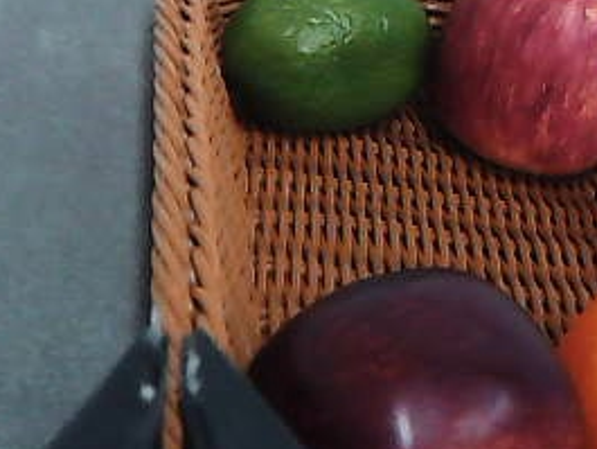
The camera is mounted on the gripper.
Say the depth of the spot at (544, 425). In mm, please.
207 mm.
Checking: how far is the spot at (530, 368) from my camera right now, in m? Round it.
0.21 m from the camera.
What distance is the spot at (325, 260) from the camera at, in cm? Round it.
32 cm, roughly.
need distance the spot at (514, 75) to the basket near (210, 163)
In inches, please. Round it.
I get 5 in.
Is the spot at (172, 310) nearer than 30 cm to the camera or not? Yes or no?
yes
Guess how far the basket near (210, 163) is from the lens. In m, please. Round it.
The basket near (210, 163) sits about 0.25 m away.
